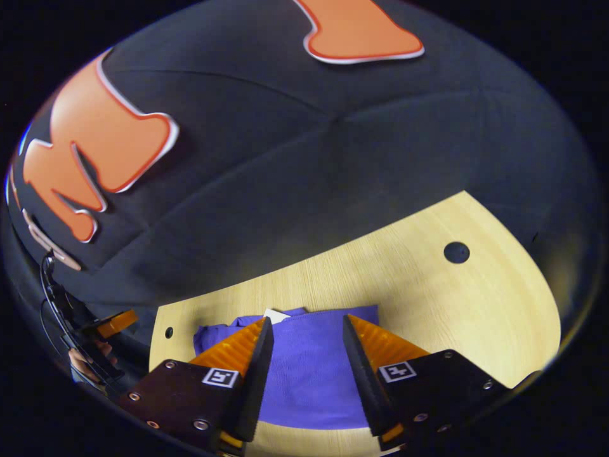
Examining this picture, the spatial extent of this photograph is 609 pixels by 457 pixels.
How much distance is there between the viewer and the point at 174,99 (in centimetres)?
12.5

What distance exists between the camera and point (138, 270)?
342 mm

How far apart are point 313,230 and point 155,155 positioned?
0.931 feet

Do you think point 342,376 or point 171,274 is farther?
point 171,274

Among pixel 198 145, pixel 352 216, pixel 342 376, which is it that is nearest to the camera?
pixel 198 145

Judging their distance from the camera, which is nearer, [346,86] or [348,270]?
[346,86]

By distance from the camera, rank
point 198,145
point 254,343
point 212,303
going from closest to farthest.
point 254,343
point 198,145
point 212,303

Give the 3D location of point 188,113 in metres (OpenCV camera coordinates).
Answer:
(-0.112, -0.129, 0.145)

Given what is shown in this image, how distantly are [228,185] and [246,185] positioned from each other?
23 millimetres

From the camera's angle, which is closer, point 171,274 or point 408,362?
point 408,362

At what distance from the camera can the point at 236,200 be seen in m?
0.259

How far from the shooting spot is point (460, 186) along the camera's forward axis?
0.364 m

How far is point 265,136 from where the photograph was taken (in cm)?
19.3

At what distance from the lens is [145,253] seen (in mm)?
300

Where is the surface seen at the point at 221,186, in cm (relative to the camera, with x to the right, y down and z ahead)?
(-10.3, -5.9, 23.4)

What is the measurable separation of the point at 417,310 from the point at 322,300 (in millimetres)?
183

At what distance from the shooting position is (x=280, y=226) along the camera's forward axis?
331mm

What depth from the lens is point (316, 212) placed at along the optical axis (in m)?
0.321

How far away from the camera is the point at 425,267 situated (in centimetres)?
32.6

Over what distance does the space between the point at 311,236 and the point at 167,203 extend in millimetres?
256

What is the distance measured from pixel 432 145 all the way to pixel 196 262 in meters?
0.484

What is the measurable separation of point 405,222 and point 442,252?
4.74 inches

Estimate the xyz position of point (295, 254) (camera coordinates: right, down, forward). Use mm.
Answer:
(-19, 64, 430)
